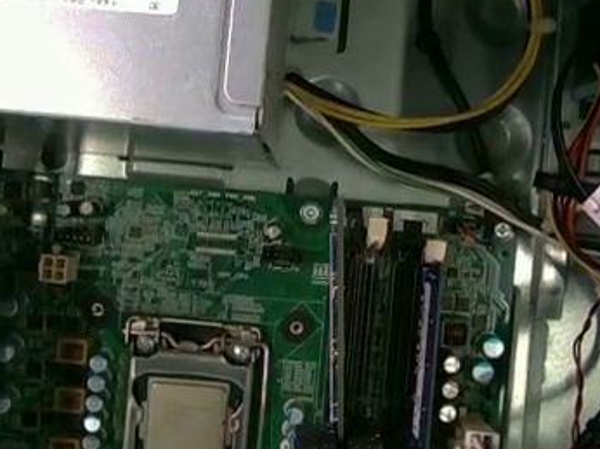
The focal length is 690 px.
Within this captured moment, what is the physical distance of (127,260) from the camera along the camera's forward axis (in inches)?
10.19

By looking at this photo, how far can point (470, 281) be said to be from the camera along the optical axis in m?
0.260

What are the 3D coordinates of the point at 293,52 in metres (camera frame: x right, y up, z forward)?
(-0.002, 0.067, 0.266)

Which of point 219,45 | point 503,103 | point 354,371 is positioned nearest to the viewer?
point 219,45

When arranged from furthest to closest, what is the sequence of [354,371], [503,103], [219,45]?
1. [354,371]
2. [503,103]
3. [219,45]

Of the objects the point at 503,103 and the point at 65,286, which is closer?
the point at 503,103

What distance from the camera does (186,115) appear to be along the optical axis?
117 mm

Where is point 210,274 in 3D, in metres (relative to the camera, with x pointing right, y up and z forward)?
(-0.033, -0.019, 0.259)

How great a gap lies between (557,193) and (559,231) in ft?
0.050

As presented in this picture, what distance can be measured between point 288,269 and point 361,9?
0.105m

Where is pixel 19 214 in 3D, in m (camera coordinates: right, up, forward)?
(-0.105, 0.004, 0.258)

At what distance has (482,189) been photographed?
0.830ft

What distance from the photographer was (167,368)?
0.255m

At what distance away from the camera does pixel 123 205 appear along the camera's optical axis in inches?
10.19

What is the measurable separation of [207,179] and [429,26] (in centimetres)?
10.5

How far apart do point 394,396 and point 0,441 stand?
14.8 centimetres

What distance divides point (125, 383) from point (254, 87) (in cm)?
17.2

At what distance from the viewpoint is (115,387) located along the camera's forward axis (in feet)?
0.847

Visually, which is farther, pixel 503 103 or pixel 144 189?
pixel 144 189

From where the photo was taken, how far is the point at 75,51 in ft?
0.383

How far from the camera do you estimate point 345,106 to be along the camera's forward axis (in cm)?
23.9

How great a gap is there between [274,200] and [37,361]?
4.22 inches
